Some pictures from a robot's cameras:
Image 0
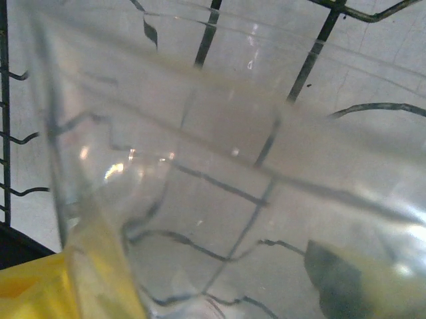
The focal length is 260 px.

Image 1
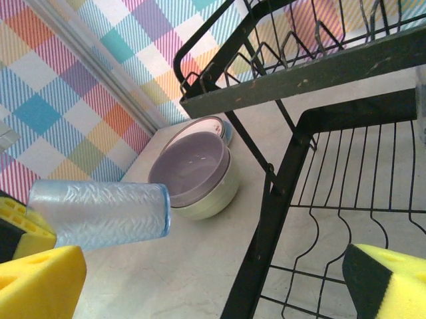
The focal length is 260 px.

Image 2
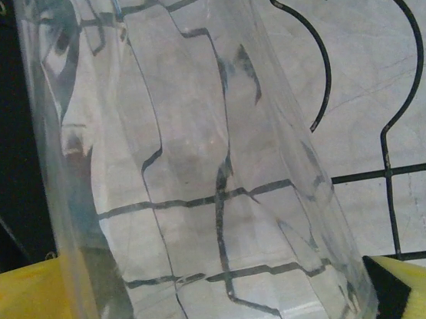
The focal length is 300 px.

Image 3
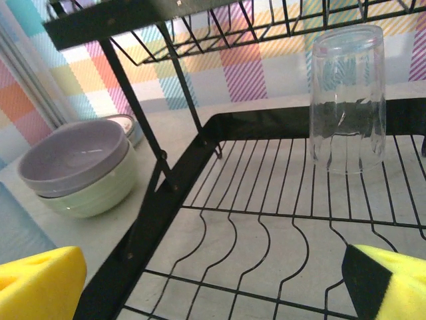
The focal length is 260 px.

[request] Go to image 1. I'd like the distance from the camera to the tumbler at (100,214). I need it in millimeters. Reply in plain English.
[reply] Estimated at 274 mm.
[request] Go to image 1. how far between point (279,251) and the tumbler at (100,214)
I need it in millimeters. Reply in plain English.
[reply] I'd say 235 mm.
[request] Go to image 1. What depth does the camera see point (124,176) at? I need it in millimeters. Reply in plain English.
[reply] 839 mm from the camera.
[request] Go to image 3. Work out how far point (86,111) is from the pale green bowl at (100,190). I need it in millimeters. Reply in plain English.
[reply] Around 546 mm, point to point.
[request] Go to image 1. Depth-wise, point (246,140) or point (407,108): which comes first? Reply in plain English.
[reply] The closer one is point (246,140).
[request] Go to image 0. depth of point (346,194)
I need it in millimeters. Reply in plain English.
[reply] It's roughly 123 mm from the lens.
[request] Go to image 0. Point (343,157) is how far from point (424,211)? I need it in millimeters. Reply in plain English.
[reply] Around 42 mm, point to point.
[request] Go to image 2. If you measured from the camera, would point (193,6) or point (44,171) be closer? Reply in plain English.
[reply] The closer one is point (44,171).
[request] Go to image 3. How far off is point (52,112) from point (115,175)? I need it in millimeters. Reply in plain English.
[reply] Roughly 630 mm in a straight line.
